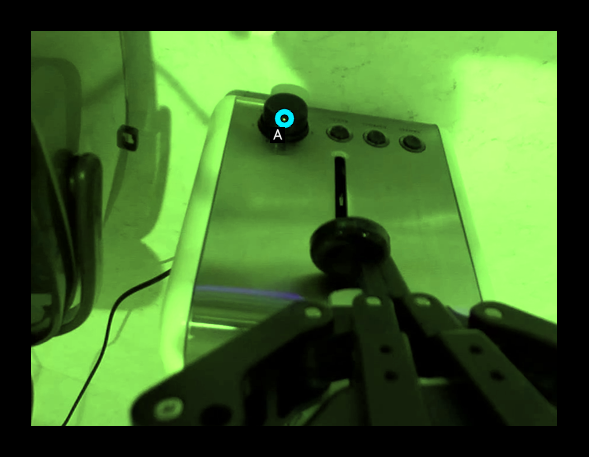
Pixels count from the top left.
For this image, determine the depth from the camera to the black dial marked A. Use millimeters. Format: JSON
{"estimate_mm": 236}

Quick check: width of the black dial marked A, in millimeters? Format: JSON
{"estimate_mm": 27}

